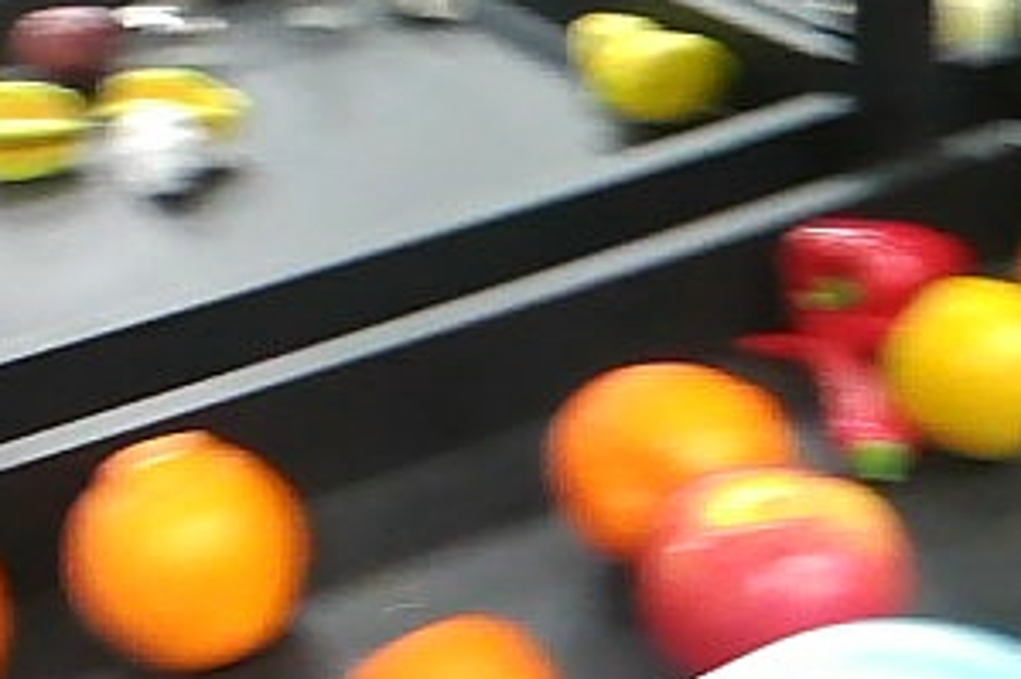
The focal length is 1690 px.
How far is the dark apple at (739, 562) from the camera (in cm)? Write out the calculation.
Actual span: about 9.9 cm
Edge pixels: (638, 593), (896, 516)
Apparent span = sqrt((896 - 638)^2 + (593 - 516)^2) = 269 px
Depth = focal length * actual span / apparent span = 1690 * 9.9 / 269 = 62.2 cm
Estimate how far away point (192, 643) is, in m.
0.691
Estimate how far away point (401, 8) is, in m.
1.448
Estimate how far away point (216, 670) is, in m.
0.719
